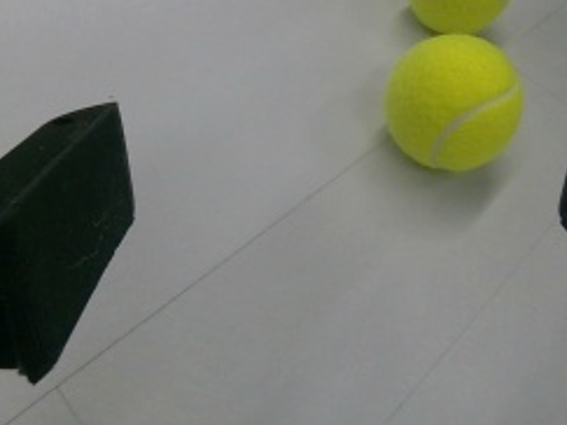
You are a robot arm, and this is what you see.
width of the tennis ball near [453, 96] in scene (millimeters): 62
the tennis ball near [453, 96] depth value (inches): 9
